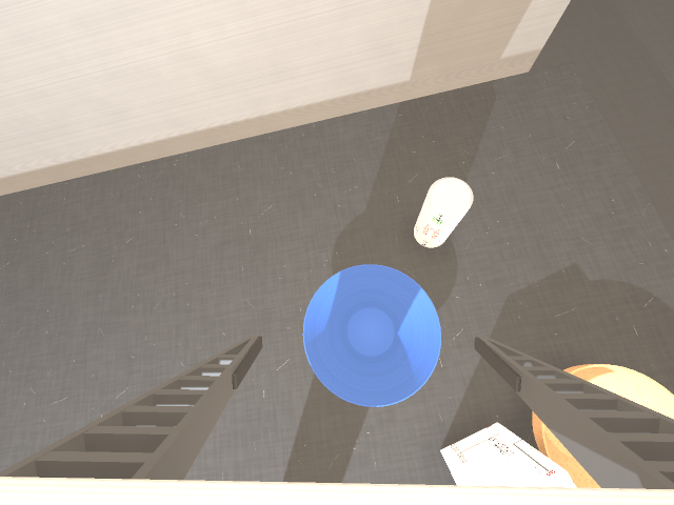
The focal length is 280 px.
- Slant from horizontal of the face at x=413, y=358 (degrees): 52 deg
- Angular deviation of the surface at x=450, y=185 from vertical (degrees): 90 deg
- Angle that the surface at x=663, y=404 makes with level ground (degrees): 79 deg
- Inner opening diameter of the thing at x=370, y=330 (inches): 6.9 inches
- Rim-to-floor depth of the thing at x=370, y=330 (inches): 2.6 inches
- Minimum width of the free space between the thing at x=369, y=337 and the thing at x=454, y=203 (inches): 2.8 inches
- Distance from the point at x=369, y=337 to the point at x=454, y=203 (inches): 9.0 inches
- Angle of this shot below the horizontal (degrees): 72 deg
